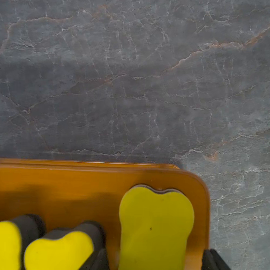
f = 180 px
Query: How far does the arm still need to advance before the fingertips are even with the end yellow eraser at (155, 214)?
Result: 12 millimeters
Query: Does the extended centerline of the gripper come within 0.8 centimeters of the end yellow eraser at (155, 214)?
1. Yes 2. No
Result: 2.
